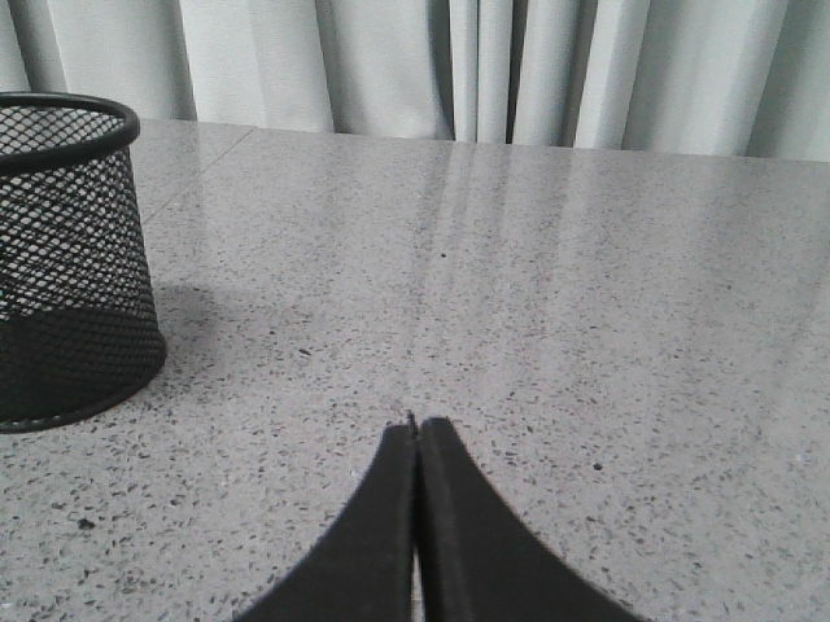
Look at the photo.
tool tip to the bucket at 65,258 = 0.15 m
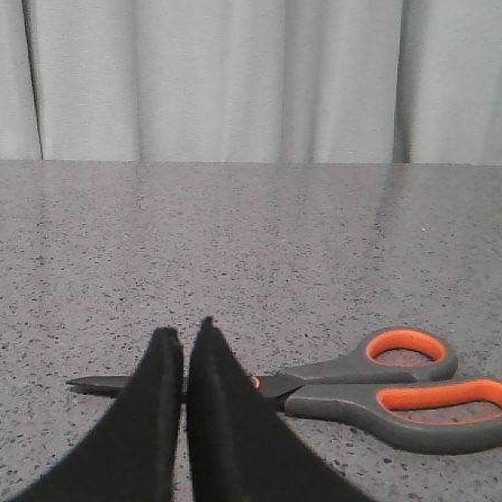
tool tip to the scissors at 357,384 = 0.16 m
